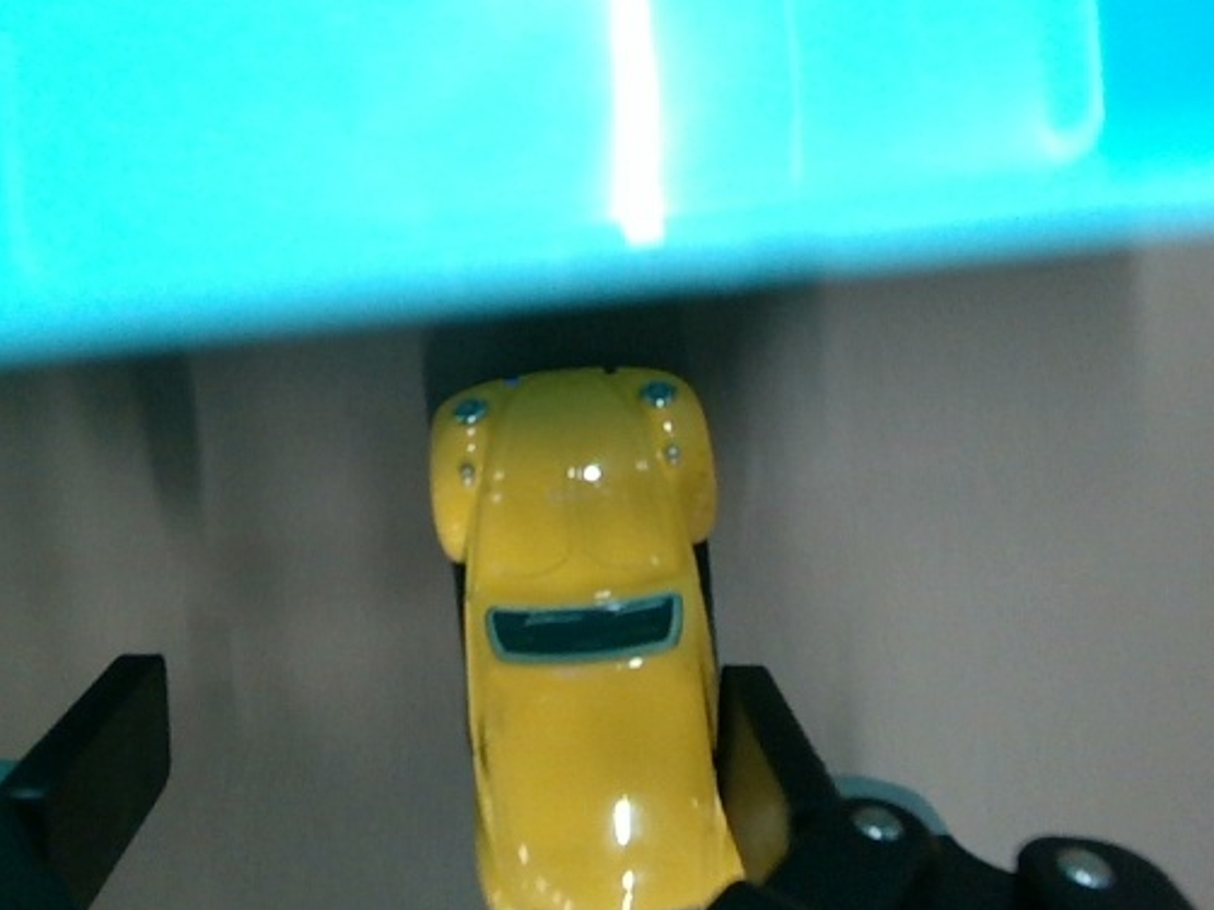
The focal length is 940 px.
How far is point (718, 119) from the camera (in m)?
0.164
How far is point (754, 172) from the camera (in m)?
0.165
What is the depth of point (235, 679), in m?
0.180
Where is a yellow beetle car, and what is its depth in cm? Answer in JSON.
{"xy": [573, 479], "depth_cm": 15.1}
